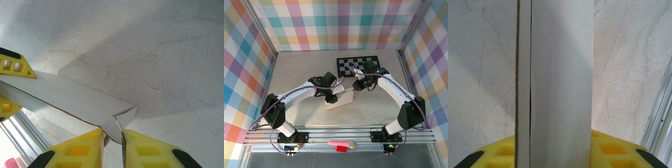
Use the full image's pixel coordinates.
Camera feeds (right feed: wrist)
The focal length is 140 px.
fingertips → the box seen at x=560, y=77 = 2 inches
